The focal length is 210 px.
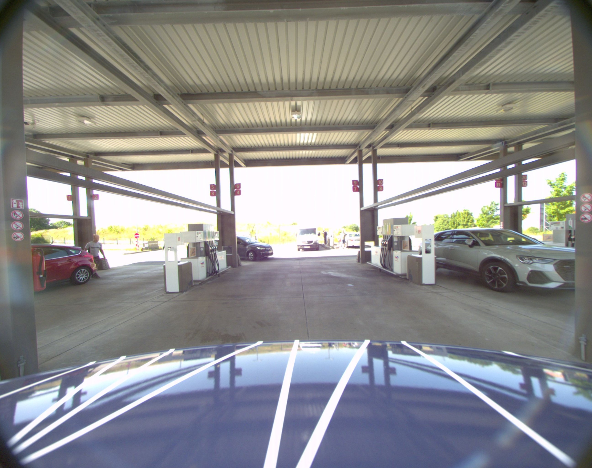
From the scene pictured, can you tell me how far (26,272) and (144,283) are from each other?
6.40m

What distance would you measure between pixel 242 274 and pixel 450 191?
7.76 m

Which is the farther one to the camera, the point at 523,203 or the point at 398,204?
the point at 523,203

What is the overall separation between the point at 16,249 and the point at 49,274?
6265 mm

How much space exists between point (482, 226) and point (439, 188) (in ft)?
144

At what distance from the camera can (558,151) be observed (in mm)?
2404

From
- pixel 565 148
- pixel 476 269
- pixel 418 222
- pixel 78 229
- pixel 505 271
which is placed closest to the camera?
pixel 565 148

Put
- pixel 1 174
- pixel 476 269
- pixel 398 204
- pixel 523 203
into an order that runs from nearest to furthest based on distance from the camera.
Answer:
pixel 1 174, pixel 476 269, pixel 398 204, pixel 523 203

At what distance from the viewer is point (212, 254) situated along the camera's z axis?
7.69 m

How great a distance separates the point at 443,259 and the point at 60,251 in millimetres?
12605

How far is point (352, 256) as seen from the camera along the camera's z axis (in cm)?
1441

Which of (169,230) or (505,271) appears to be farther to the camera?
(169,230)

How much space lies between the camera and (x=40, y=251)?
6.40m

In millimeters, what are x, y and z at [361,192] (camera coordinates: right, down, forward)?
(3085, -2122, 10002)

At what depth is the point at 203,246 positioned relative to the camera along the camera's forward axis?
23.0 ft

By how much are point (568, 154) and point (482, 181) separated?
3.99 feet

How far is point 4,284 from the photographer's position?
7.04ft

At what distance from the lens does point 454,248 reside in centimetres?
630

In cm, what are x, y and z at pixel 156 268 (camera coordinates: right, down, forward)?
(-792, 181, 1166)

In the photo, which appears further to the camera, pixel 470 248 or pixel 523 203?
pixel 523 203

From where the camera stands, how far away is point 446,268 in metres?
6.46

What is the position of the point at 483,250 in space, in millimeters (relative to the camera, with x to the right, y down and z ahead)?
(4809, 372, 5373)

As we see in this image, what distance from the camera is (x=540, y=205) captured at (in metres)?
8.59
